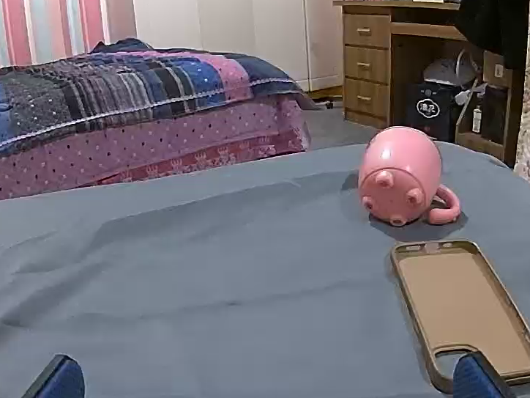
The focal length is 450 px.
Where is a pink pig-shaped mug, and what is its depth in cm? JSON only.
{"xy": [400, 179], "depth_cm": 37.7}
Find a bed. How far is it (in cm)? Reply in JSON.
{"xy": [10, 133], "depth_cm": 100.1}
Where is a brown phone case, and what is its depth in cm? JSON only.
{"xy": [468, 313], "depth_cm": 28.3}
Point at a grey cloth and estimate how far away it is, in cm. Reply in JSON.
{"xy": [237, 324], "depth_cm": 29.6}
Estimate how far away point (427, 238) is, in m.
0.377
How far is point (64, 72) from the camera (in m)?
1.507
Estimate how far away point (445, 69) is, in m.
2.205
